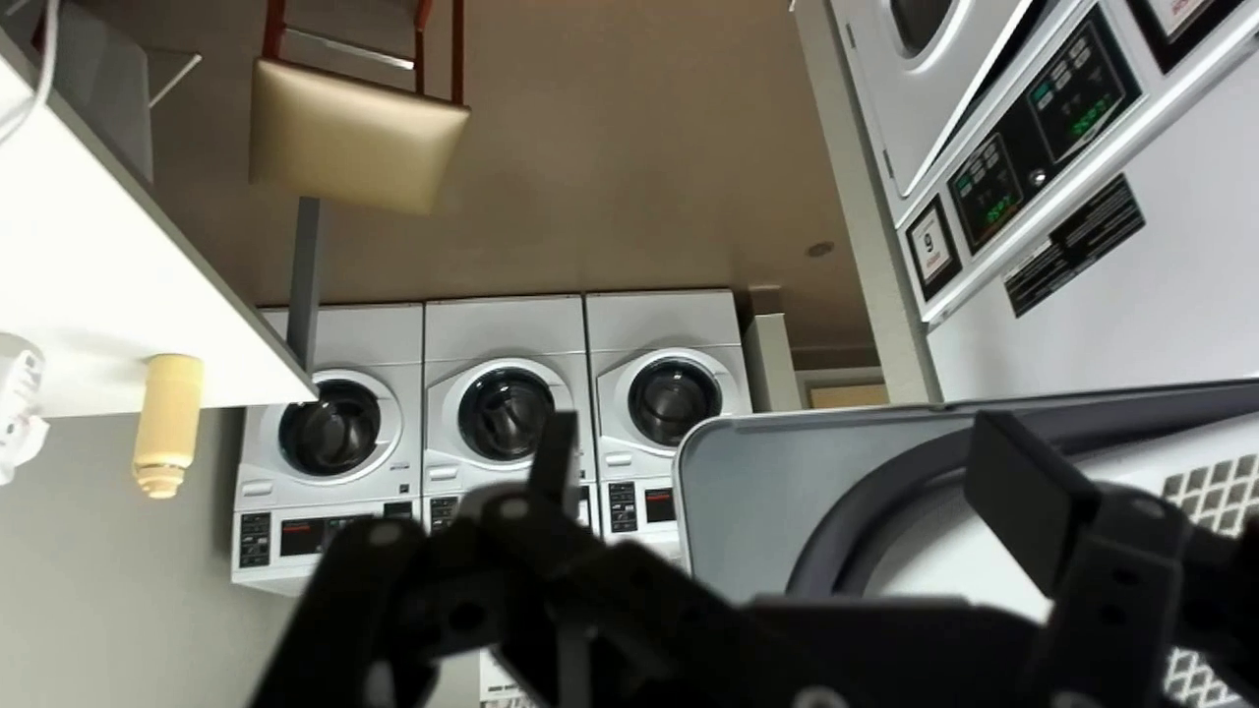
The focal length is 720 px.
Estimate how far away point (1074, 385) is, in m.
0.883
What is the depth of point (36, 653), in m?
2.284
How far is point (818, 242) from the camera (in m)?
3.345
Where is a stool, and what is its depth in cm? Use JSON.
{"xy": [355, 139], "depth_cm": 143.9}
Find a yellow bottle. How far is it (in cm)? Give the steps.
Pixel: (168, 424)
Edges: (157, 498), (178, 354)
Size in the image = √((178 - 157)² + (498 - 354)²) = 146 px
Actual size ≈ 31.4 cm
Distance = focal length × actual size / size in the image = 720 × 31.4 / 146 = 154.8 cm
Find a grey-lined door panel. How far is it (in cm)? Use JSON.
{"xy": [758, 493], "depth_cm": 28.7}
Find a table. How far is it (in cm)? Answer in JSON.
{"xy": [119, 285], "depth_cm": 127.1}
